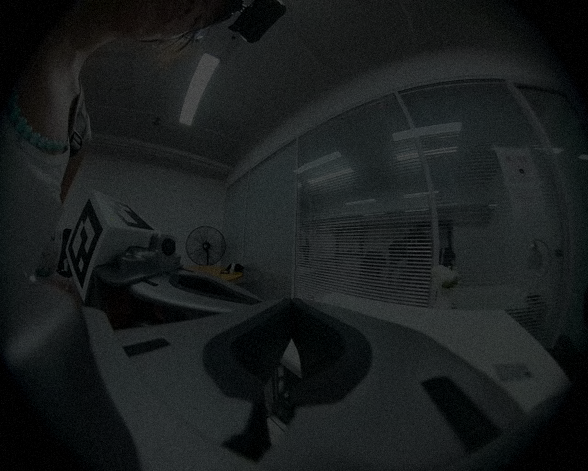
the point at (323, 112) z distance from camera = 1.18 m.
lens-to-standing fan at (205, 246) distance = 2.44 m.
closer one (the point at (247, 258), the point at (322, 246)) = The point at (322, 246).
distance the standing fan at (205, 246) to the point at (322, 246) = 2.40 m.
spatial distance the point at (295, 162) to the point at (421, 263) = 1.43 m.
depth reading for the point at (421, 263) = 0.62 m.
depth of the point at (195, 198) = 2.53 m.
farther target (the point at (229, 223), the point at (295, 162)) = The point at (229, 223).
